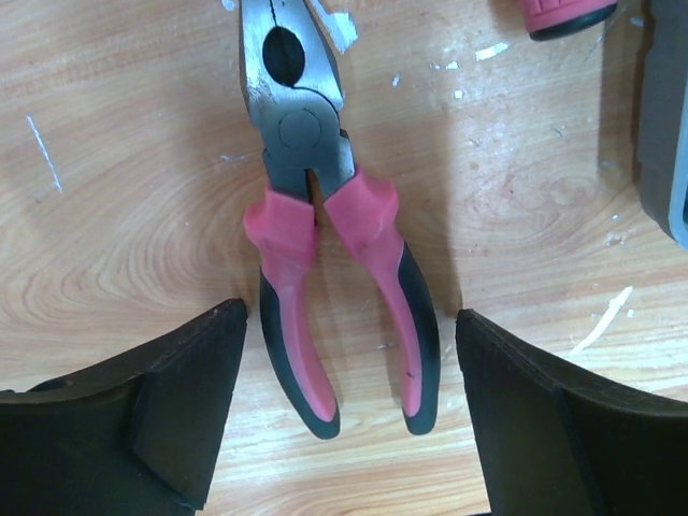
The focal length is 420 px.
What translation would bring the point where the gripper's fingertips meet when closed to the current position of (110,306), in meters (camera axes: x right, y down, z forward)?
(-0.086, -0.002, 0.000)

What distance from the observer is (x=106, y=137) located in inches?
4.80

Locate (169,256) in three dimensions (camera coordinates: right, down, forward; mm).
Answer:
(-61, -2, 141)

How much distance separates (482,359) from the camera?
0.12 m

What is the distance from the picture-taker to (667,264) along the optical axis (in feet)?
0.47

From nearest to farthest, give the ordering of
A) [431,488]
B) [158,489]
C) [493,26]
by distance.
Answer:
[158,489] < [493,26] < [431,488]

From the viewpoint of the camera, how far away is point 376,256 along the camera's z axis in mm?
124

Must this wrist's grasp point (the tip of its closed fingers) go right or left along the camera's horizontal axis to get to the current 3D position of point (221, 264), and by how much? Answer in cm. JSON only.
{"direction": "left", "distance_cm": 4.3}

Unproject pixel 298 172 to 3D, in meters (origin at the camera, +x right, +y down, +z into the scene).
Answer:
(-0.014, -0.023, 0.111)

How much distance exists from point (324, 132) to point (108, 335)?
0.379ft

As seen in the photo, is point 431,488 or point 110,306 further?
point 431,488

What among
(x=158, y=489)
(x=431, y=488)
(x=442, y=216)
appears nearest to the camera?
(x=158, y=489)

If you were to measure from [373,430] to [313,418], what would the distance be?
0.04 m

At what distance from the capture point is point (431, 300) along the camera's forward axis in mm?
141

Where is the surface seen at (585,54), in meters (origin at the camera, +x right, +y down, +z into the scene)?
(0.064, -0.057, 0.113)

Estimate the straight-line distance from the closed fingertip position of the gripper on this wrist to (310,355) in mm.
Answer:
20

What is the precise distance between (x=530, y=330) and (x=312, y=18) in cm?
12.7

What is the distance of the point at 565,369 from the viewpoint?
9.0cm

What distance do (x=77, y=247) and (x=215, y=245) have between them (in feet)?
0.15

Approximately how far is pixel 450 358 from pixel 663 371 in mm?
88

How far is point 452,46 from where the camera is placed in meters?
0.11

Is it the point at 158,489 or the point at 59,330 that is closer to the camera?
the point at 158,489

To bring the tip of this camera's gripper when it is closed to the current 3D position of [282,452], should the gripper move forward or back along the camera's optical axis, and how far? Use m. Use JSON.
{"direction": "forward", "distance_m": 0.038}

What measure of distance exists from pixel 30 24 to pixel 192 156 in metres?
0.05

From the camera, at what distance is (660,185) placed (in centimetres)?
11.2

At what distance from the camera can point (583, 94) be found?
11.8 centimetres
